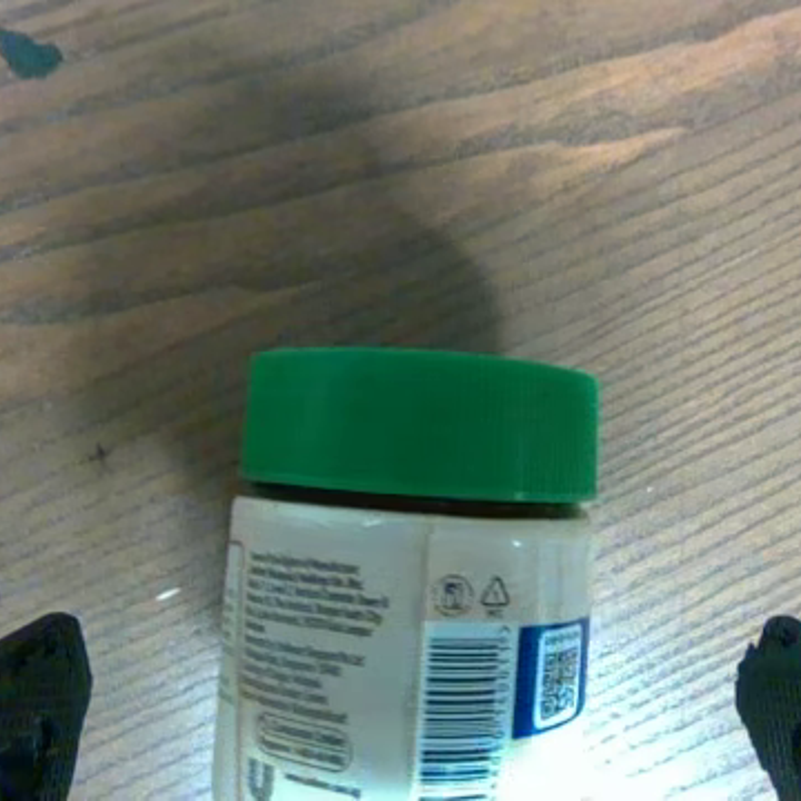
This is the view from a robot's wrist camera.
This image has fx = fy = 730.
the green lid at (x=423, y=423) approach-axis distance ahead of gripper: 2.4 centimeters
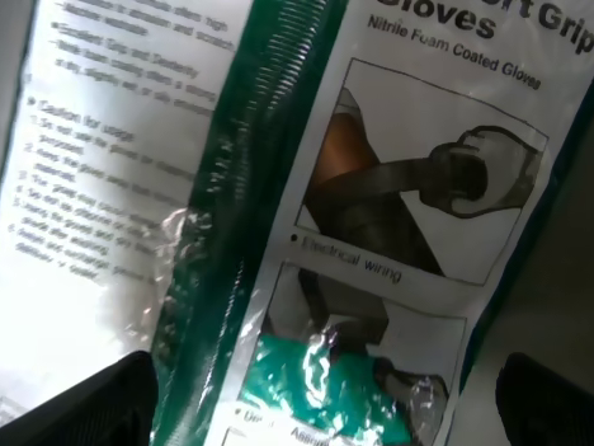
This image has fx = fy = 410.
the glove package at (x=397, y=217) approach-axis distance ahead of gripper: 1.3 centimeters
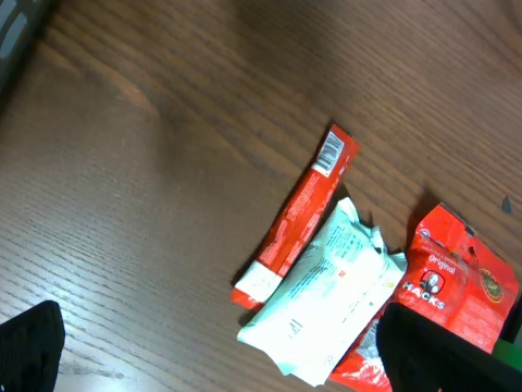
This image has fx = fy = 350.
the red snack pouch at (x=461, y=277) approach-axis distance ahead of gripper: 14.8 centimeters
